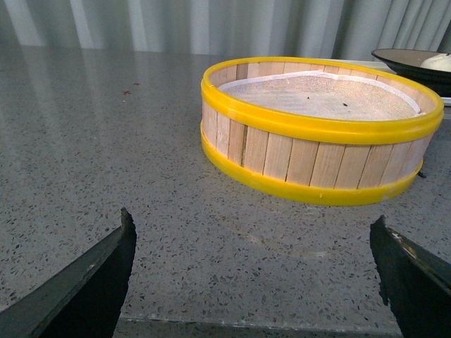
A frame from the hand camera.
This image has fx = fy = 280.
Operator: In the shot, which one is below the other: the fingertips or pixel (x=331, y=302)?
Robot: Pixel (x=331, y=302)
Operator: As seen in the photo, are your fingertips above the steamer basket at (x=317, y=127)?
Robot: No
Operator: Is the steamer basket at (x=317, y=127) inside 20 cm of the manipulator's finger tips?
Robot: Yes
